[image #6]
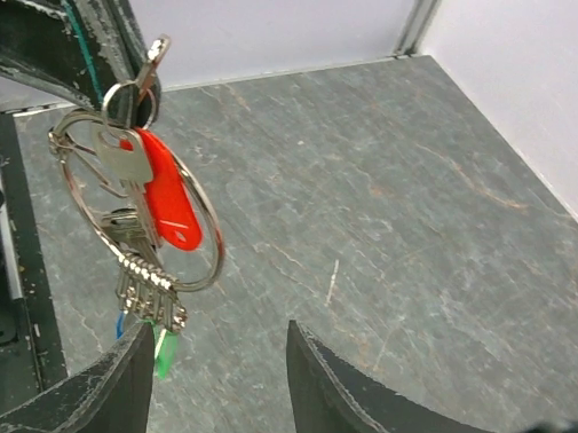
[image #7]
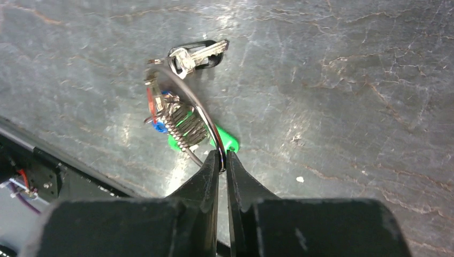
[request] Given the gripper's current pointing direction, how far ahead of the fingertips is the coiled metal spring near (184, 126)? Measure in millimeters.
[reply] About 45 millimeters, forward only.
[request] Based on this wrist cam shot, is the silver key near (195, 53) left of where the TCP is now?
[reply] yes
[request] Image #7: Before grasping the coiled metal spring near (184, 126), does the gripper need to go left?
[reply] yes
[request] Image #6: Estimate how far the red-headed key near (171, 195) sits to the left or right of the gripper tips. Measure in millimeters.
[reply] 16 millimeters left.
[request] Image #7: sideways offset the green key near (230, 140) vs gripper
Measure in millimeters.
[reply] Roughly 7 millimeters right.
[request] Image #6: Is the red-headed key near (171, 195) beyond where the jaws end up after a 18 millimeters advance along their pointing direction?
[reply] yes
